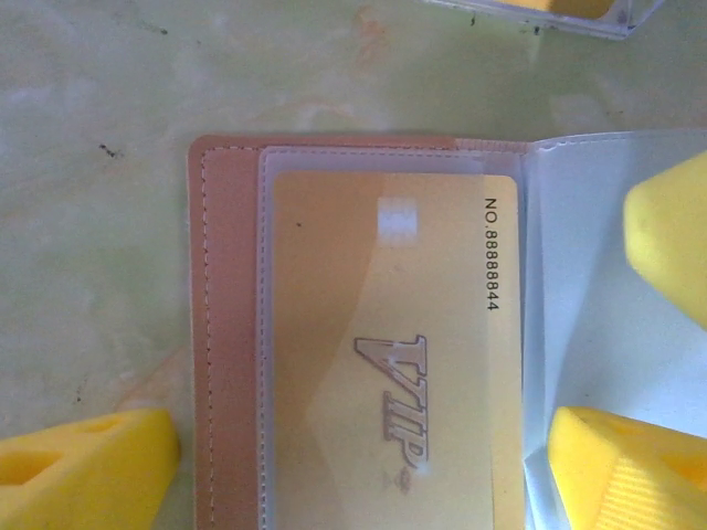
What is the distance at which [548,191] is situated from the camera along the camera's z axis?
99 millimetres

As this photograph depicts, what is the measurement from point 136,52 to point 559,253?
10.6 centimetres

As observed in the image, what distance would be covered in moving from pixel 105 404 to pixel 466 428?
7.9cm

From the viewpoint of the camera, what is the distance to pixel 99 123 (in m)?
0.096

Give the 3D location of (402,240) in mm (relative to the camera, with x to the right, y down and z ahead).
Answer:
(11, -6, 100)

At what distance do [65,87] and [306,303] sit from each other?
0.235 feet

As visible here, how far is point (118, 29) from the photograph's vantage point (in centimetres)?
9.7

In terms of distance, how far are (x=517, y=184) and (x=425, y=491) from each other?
7.4 cm

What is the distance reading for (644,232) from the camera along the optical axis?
7.2 centimetres

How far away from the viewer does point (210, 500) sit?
93 millimetres

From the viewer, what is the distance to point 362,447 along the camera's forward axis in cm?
9.5

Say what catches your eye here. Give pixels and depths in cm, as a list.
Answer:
- green table (88, 88): 9.6 cm
- shiny gold card (376, 364): 9.7 cm

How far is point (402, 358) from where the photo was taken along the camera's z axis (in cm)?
9.8

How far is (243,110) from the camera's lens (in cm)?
10.0

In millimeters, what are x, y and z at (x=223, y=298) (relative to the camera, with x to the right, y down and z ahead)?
(-29, 8, 97)
